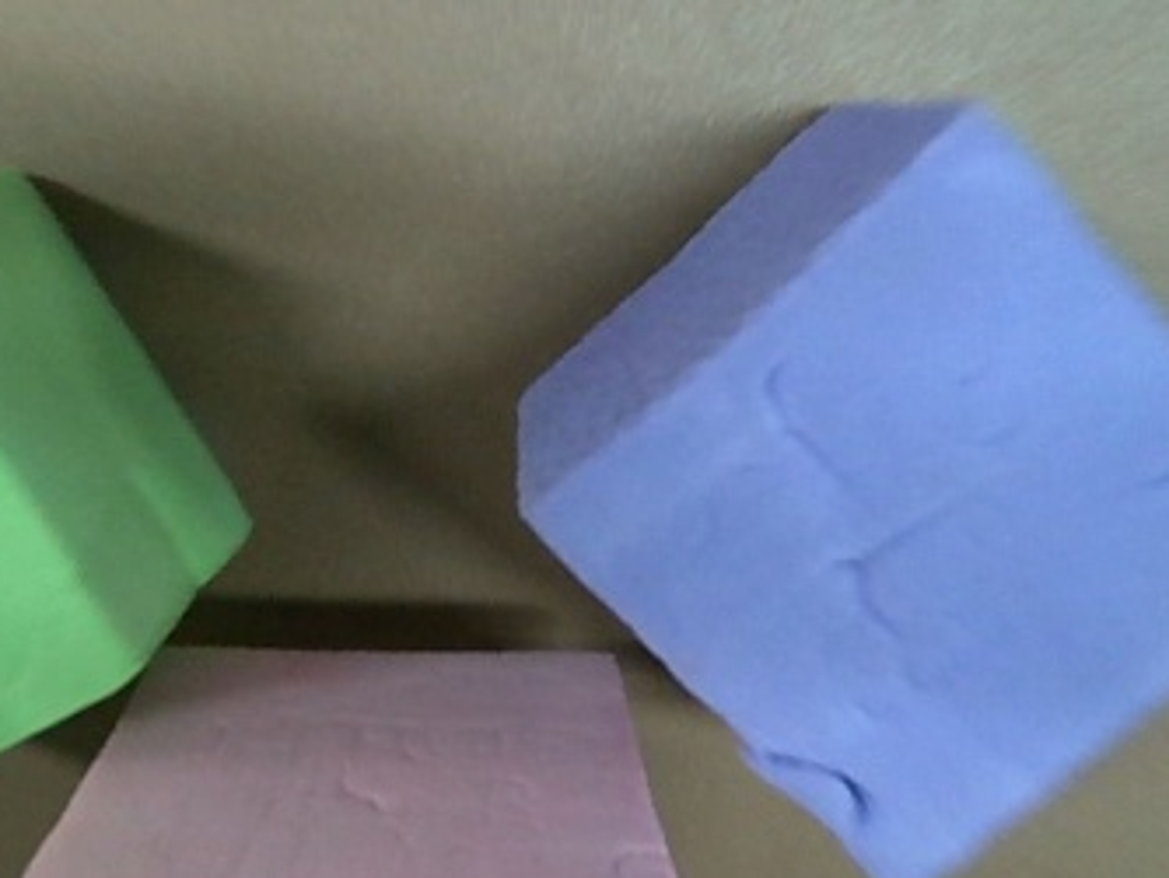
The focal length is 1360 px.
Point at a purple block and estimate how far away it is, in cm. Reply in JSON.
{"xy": [897, 470], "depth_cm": 13.2}
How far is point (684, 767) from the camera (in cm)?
20.4
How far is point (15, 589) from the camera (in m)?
0.14
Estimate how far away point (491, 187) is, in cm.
18.1
